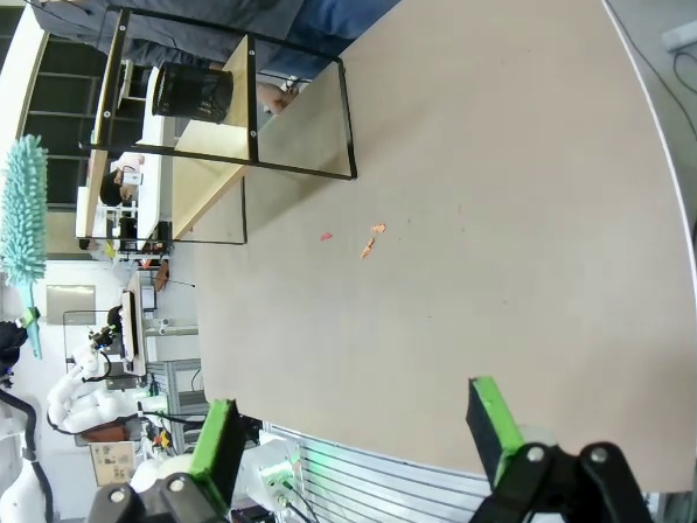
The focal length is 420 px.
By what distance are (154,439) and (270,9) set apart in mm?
2617

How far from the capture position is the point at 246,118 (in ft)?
1.607

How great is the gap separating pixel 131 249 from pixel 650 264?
5.371 metres

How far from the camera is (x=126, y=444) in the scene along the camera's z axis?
105.83 inches

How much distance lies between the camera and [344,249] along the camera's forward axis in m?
0.597

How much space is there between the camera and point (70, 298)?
496.8 centimetres

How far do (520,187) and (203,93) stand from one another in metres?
0.426

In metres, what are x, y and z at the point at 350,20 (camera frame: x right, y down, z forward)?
(0.006, -0.451, 0.698)

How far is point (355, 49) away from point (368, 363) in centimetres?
45.6

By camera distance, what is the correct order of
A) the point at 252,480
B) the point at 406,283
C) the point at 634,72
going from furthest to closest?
the point at 252,480 > the point at 406,283 > the point at 634,72

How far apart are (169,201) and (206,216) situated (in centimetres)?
86.9

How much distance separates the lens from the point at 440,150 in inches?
17.76

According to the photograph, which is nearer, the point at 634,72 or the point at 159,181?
the point at 634,72

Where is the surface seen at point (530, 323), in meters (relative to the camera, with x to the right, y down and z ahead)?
(0.168, 0.057, 0.359)

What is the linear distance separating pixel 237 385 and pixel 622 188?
885 mm

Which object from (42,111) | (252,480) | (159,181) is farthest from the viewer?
(42,111)

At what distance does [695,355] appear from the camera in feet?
0.762

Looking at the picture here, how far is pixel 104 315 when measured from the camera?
205.57 inches

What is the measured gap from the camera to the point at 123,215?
4.460m

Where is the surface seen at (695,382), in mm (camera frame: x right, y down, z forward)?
(262, 90, 229)

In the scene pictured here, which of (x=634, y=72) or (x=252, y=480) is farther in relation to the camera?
(x=252, y=480)

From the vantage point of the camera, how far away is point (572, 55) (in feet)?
1.024

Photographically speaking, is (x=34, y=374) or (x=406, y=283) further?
(x=34, y=374)
